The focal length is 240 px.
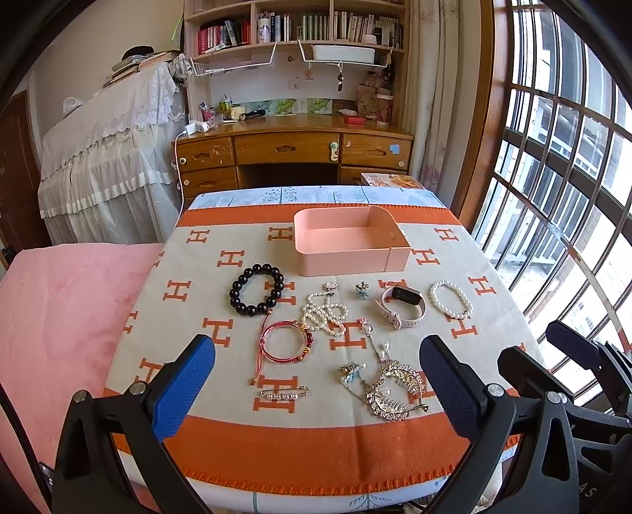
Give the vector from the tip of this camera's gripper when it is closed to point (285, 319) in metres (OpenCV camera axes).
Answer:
(-0.039, 0.034, 0.189)

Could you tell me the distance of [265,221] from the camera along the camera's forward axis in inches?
19.45

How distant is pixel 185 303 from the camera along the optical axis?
0.34m

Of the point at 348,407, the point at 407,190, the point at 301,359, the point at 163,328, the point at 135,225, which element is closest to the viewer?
the point at 348,407

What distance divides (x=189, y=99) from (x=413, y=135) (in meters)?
1.23

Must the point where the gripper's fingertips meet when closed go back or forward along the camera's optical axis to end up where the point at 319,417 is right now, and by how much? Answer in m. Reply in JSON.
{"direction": "forward", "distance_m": 0.094}

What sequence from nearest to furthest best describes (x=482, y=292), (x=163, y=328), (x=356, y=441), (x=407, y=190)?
(x=356, y=441) → (x=163, y=328) → (x=482, y=292) → (x=407, y=190)

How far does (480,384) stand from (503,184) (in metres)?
0.96

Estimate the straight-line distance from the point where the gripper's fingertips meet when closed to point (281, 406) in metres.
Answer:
0.16

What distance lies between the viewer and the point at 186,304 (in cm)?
33.3

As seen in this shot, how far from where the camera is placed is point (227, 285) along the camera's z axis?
365mm

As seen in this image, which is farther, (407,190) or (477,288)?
(407,190)

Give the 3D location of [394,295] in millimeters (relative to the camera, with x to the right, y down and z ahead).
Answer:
(117, 39, 342)

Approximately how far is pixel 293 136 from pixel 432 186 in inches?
28.06

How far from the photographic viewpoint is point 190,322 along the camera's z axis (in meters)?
0.31

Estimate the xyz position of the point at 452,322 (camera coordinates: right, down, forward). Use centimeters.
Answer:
(20.3, 7.8, 30.9)

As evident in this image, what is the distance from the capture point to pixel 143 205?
1.07m

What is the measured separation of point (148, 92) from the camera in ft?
2.66

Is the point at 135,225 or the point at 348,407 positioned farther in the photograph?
the point at 135,225

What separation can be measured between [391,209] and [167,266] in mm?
491

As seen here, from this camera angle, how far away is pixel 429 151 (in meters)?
0.95

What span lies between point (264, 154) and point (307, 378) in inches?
41.07

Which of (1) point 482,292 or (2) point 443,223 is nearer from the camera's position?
(1) point 482,292

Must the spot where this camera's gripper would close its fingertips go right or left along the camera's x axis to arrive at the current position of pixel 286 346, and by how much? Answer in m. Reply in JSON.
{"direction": "left", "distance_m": 0.035}

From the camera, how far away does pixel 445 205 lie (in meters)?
0.99

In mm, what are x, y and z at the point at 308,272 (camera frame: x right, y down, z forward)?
(-10, 6, 371)

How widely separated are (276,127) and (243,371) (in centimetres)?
103.4
